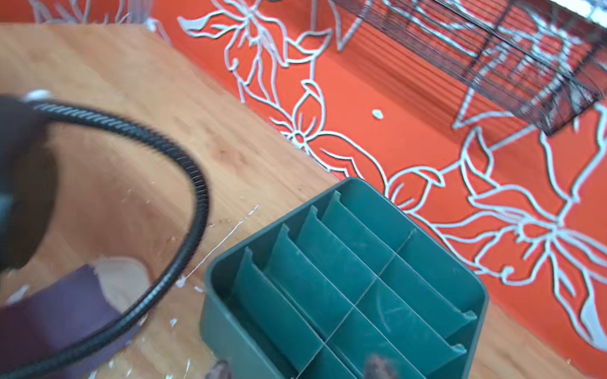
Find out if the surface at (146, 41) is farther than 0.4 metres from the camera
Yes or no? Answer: yes
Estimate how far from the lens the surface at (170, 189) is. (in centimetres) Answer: 45.5 centimetres
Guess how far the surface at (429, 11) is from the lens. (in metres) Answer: 0.490 metres
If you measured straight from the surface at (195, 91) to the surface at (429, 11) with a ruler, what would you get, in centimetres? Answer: 44.2 centimetres
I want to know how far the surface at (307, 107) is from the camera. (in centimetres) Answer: 66.3 centimetres
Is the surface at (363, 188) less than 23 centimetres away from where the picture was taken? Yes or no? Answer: no
